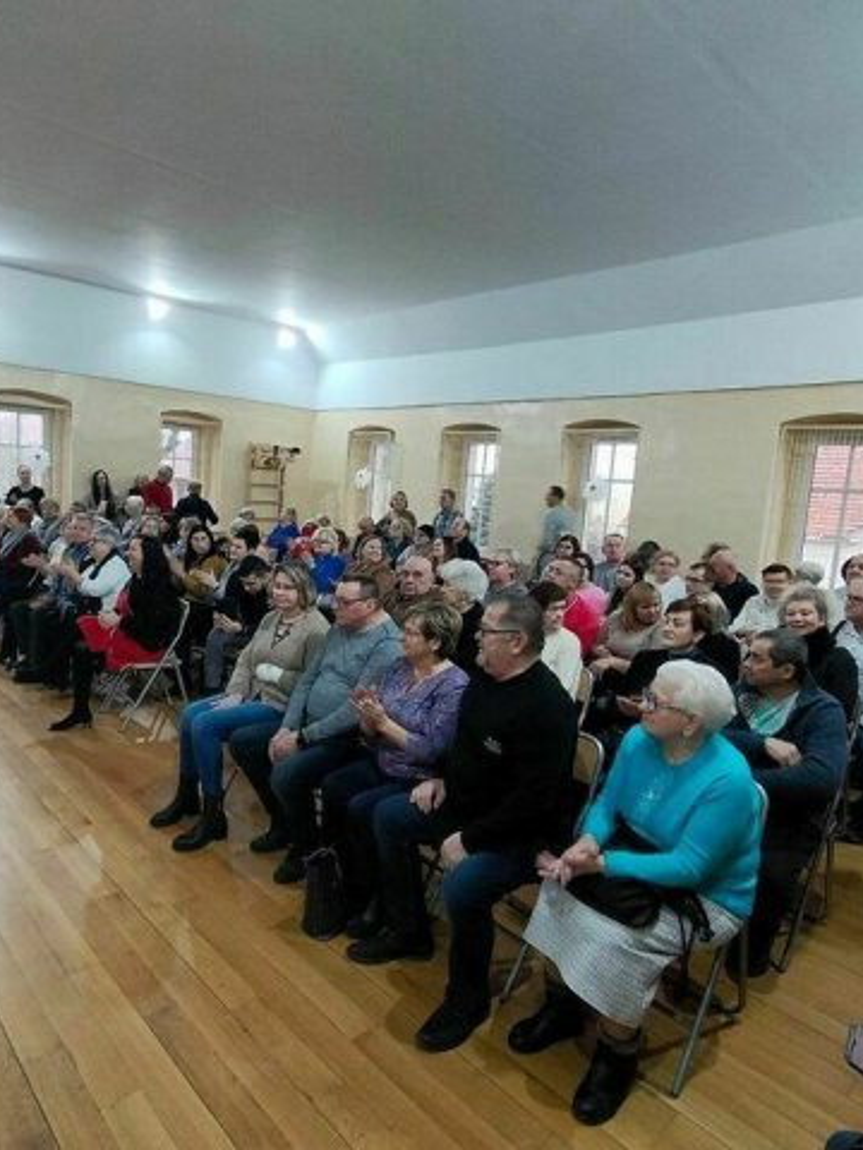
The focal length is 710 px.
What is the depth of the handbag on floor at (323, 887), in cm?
252.5
